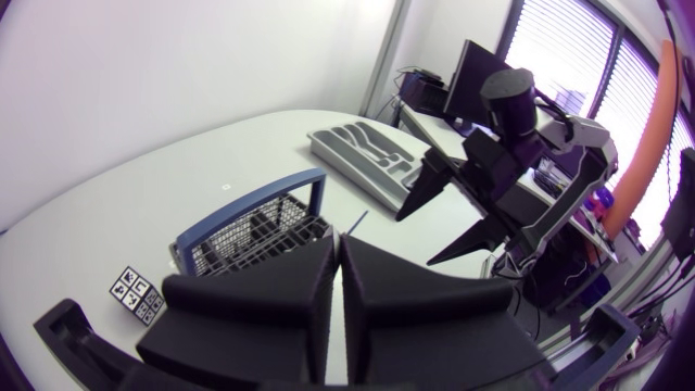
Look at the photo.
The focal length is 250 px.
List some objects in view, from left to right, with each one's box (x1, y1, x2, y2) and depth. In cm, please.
1. dish rack basket: [169, 168, 330, 276]; 34.8 cm
2. gray cutlery tray: [307, 122, 421, 212]; 72.5 cm
3. black box: [400, 72, 448, 117]; 138.0 cm
4. white desk: [401, 104, 618, 263]; 126.5 cm
5. black computer monitor: [444, 40, 511, 136]; 125.2 cm

